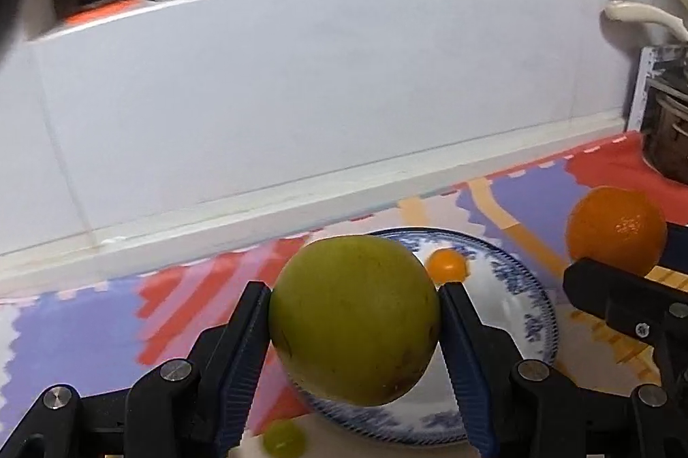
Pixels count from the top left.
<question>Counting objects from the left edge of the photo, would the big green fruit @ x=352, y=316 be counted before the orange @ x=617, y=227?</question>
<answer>yes</answer>
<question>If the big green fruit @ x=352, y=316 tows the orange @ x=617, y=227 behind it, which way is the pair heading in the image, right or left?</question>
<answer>left</answer>
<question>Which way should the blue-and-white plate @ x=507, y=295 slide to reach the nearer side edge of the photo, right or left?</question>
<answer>right</answer>
